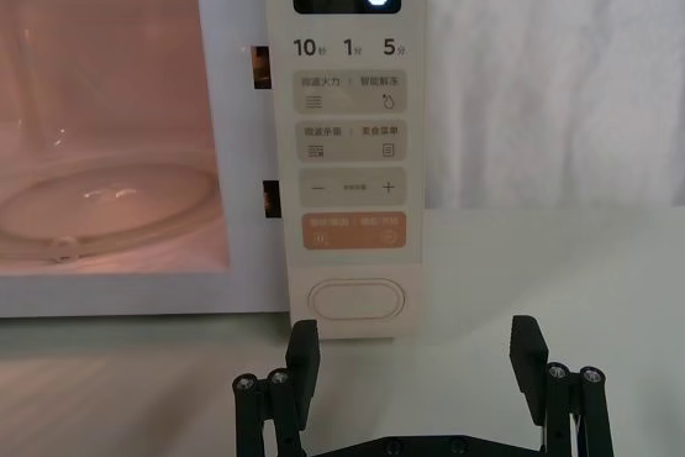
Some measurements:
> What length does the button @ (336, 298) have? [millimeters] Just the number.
57
